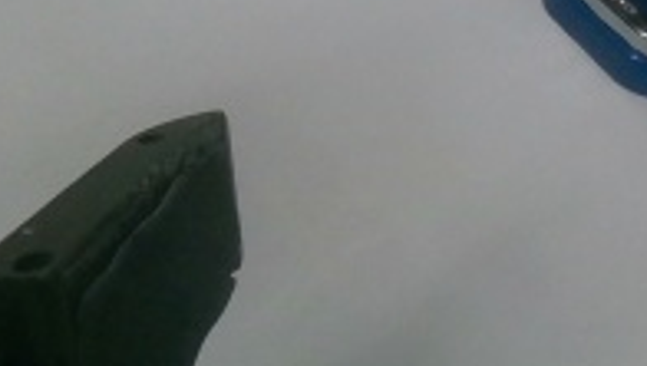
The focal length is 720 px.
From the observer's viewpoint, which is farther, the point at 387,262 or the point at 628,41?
the point at 628,41

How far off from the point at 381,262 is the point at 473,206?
28mm

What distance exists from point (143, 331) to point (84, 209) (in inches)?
0.52

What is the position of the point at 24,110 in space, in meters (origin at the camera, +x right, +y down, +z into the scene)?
(-0.072, -0.019, 0.192)

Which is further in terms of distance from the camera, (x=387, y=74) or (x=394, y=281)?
(x=387, y=74)

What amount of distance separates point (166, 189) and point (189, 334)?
17 millimetres

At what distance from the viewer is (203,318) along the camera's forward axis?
8.8 cm

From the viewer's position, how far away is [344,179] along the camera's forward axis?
0.181m

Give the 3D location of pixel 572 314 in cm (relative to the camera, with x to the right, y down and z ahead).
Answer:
(5.6, 3.0, 15.9)

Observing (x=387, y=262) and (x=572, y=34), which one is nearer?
(x=387, y=262)

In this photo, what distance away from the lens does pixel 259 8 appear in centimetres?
21.6

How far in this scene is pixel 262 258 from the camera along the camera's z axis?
16.9cm

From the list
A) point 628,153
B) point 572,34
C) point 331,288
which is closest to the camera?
point 331,288

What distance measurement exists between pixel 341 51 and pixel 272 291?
0.249 ft

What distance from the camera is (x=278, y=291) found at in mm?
164

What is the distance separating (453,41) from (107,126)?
97 mm

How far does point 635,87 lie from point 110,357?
17.1cm

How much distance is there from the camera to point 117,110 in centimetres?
19.3

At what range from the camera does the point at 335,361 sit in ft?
0.508

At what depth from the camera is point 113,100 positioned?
7.66 inches

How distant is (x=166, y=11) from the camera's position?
0.704 feet

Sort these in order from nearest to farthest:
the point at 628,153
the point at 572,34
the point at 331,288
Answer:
1. the point at 331,288
2. the point at 628,153
3. the point at 572,34

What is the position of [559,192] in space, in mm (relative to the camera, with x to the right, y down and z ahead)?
(60, 3, 178)
